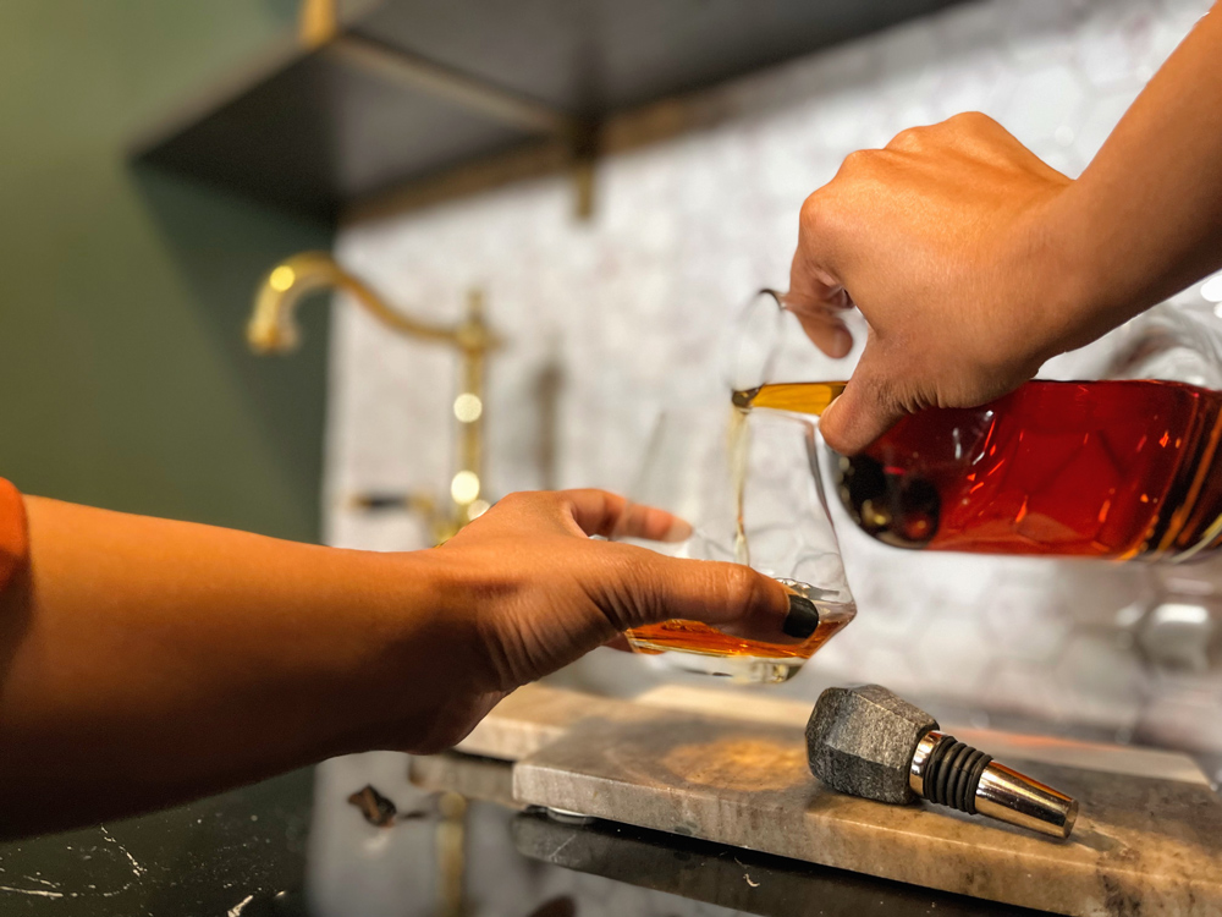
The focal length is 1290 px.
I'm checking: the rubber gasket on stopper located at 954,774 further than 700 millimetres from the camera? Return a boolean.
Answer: False
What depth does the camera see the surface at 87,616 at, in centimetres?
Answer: 31.4
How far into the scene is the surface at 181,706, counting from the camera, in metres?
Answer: 0.322
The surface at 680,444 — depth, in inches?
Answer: 18.6
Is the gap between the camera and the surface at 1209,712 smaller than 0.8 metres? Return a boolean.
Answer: True
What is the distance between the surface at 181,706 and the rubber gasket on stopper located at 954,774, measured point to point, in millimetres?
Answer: 229
